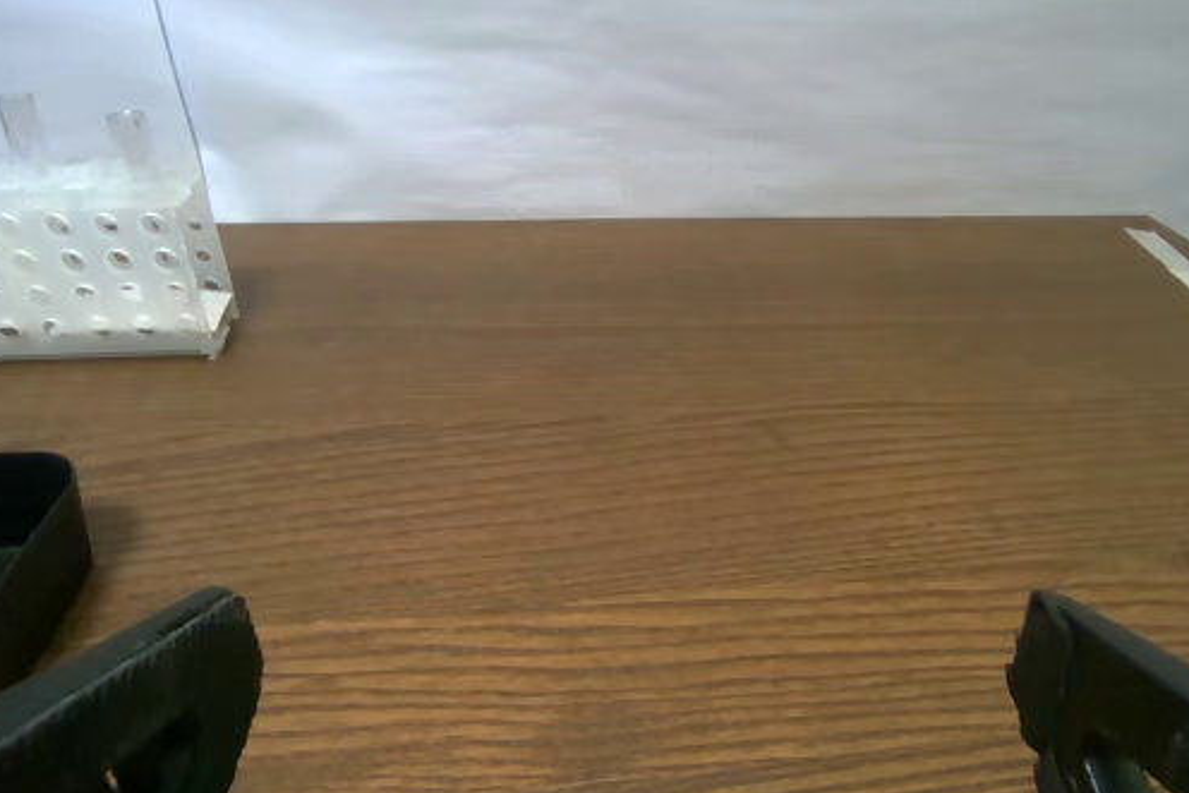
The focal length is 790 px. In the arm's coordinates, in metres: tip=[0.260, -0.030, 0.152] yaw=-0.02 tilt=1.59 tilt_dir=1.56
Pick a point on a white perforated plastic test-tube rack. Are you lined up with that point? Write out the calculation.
White perforated plastic test-tube rack: pixel (41, 259)
Where the gripper would land if lowered straight down: below the image
Error right in the image ≈ -0.319 m
Error up in the image ≈ 0.280 m
Image right, in the arm's axes = (cos(yaw), sin(yaw)) = (cos(-0.02), sin(-0.02)) = (1.000, -0.020)
Image up, in the arm's axes = (-sin(yaw), cos(yaw)) = (0.020, 1.000)
Move = error right * image right + error up * image up = -0.319 * (1.000, -0.020) + 0.280 * (0.020, 1.000) = (-0.313, 0.286) m
Target = tip + move = (0.260, -0.030) + (-0.313, 0.286) = (-0.053, 0.256) m
Length of the move = sqrt((-0.313)^2 + 0.286^2) = 0.424 m
Lined up (within 0.02 m)? 0.424 >= 0.02, so no
